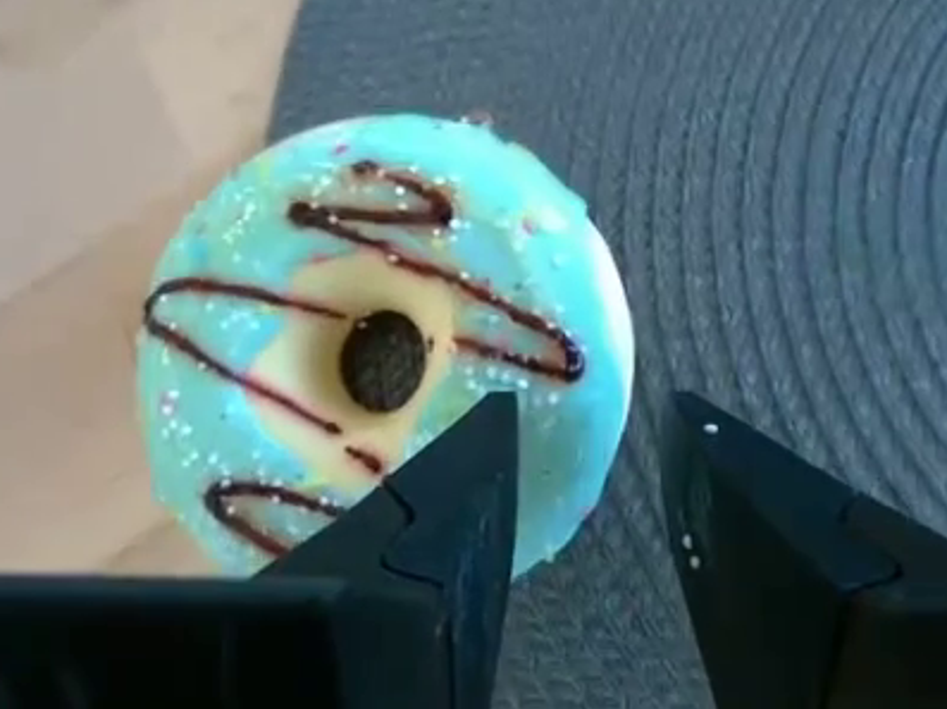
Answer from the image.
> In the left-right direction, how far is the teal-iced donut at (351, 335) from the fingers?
left 0.035 m
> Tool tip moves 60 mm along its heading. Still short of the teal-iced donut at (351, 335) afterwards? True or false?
false
